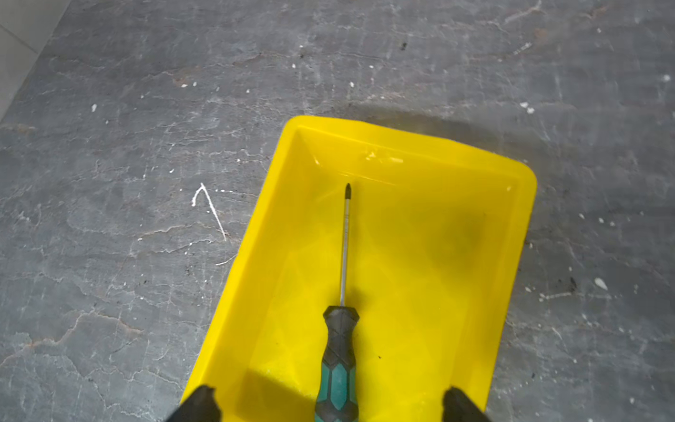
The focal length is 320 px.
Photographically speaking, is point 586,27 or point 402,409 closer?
point 402,409

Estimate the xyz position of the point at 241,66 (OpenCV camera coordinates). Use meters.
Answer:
(-0.111, -0.155, 0.374)

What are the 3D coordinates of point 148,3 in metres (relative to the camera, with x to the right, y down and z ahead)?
(-0.256, -0.260, 0.437)

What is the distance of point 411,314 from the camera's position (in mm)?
264

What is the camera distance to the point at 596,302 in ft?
0.797

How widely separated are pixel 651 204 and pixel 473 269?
0.478 feet

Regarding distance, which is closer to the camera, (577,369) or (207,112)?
(577,369)

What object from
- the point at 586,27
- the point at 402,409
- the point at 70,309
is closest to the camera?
the point at 402,409

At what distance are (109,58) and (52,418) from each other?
0.394 metres

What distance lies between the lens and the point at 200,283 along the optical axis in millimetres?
314

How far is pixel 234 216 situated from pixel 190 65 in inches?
7.71

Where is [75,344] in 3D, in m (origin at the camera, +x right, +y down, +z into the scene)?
(-0.269, 0.127, 0.325)

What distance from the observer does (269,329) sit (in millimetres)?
283

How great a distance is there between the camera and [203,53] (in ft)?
1.285

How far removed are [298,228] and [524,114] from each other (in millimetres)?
229

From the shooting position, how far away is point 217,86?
0.374 meters

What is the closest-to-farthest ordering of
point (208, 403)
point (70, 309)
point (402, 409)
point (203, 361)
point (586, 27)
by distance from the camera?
1. point (208, 403)
2. point (203, 361)
3. point (402, 409)
4. point (586, 27)
5. point (70, 309)

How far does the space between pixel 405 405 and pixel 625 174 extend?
0.819 ft

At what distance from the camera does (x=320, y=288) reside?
28.4cm

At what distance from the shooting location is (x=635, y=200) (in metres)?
0.257

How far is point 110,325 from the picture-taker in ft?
1.059

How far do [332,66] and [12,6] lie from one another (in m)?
0.514

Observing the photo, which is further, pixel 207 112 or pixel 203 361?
pixel 207 112
